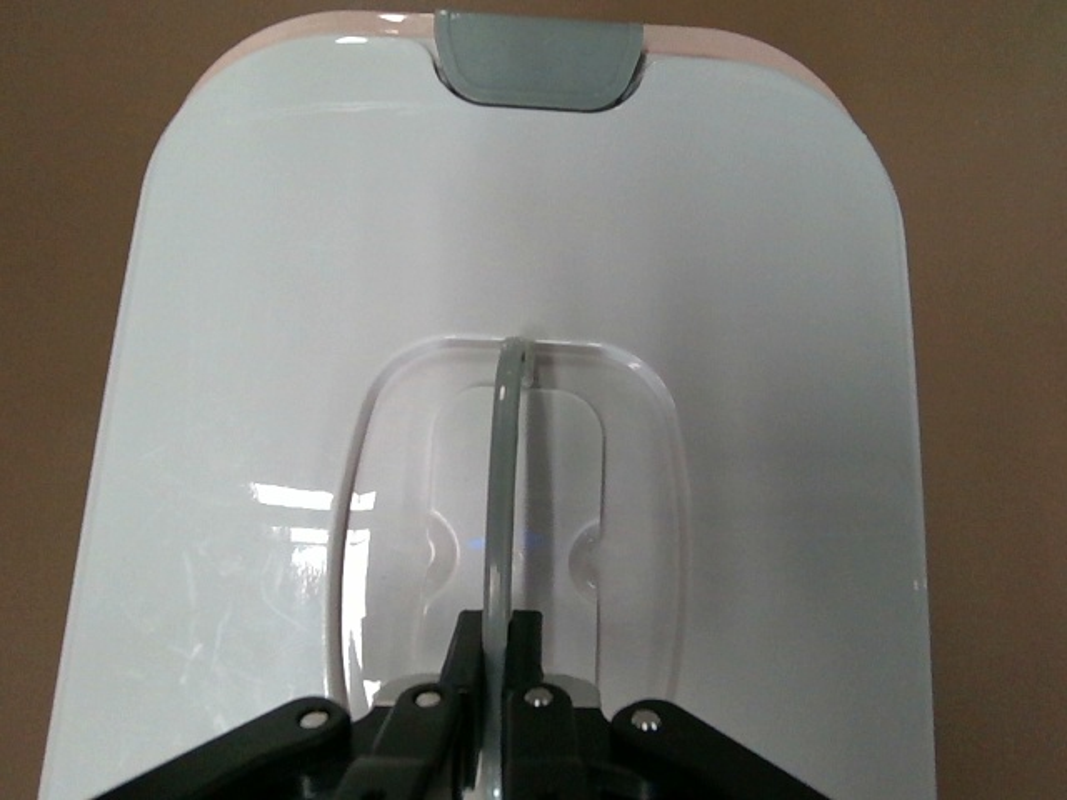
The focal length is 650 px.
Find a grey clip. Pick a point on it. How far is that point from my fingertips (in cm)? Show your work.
Where the fingertips would meet: at (498, 651), depth ~ 16.4 cm
Grey clip: at (524, 62), depth ~ 20.0 cm
Ahead = object depth - fingertip depth = 20.0 - 16.4 = 3.6 cm
Right of the fingertips ~ 0.6 cm
Down from the fingertips ~ -17.0 cm
Distance = sqrt(ahead**2 + right**2 + down**2) = sqrt(3.6**2 + 0.6**2 + (-17.0)**2) = 17.4 cm
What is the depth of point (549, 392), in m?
0.188
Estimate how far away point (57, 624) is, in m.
0.310
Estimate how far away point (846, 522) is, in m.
0.183
